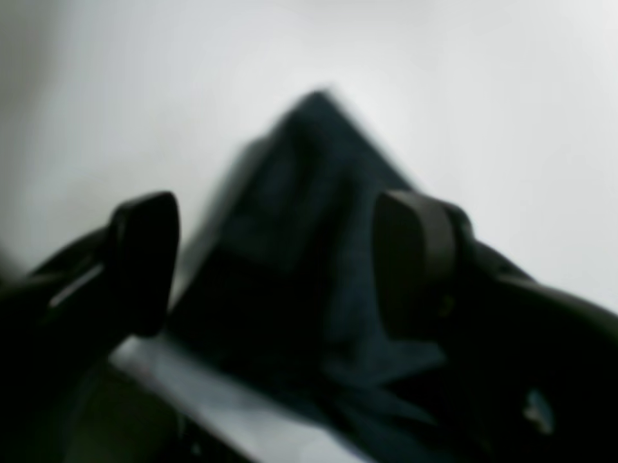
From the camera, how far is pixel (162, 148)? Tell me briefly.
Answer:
161 mm from the camera.
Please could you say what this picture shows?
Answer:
It shows a blurry close-up of two black gripper fingers over a dark, cloth-like item on a pale surface.
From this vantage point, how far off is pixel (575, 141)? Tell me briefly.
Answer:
Maybe 298 mm.
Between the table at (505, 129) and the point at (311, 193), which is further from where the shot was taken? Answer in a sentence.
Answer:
I think the table.
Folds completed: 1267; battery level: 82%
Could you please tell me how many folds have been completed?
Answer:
1267 folds
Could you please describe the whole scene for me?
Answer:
A dark, blurry piece of what looks like fabric lies on a pale, plain surface. Two black gripper fingers reach in from the left and right sides, with the dark material between them. A dark greenish area is visible in the lower left corner.
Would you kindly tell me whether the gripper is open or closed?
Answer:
It is open.
